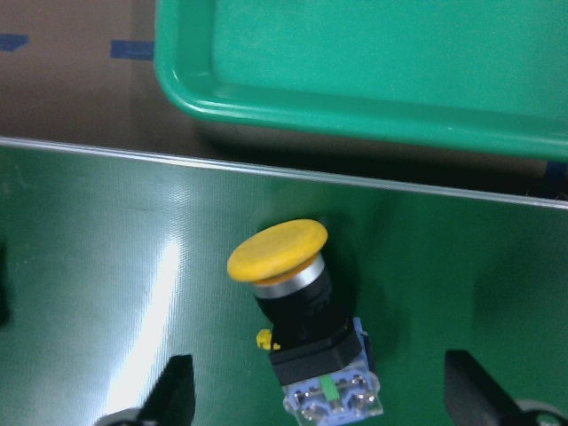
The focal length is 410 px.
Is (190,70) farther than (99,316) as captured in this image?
Yes

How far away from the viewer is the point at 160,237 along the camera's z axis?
180 millimetres

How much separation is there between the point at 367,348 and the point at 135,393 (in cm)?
11.4

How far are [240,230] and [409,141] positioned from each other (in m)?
0.092

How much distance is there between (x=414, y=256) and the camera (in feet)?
0.550

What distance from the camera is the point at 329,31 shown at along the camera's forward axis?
214 millimetres

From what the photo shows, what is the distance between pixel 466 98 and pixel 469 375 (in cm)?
14.4

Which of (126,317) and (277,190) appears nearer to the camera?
(277,190)

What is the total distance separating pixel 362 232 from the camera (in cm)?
16.9

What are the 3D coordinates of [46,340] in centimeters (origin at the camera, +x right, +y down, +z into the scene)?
(-11.4, 6.1, 19.5)

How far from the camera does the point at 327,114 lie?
20.2 cm

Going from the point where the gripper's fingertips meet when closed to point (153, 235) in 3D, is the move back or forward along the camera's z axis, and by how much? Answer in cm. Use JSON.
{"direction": "forward", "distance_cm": 2.0}

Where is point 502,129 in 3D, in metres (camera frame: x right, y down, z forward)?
(0.103, -0.040, 0.196)

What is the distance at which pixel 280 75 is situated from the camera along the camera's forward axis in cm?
22.1

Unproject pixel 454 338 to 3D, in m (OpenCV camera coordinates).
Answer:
(0.071, 0.053, 0.173)

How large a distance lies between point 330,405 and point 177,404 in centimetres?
6.2

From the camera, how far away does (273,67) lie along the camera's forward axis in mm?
221

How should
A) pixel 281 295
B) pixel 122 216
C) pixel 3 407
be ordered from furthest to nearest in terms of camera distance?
pixel 3 407, pixel 122 216, pixel 281 295

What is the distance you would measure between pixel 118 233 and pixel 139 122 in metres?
0.083

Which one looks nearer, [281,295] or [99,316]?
[281,295]

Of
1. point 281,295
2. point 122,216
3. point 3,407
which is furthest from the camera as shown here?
point 3,407

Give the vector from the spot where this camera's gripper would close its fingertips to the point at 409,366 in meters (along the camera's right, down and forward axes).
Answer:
(0.042, 0.009, 0.018)

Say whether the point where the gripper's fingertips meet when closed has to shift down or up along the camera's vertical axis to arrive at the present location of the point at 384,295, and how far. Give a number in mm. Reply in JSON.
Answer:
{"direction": "up", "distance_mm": 23}

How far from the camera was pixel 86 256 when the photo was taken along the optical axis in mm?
185

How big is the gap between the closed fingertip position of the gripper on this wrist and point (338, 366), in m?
0.014

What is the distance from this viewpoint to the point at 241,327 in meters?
0.183

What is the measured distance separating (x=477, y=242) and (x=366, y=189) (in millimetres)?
49
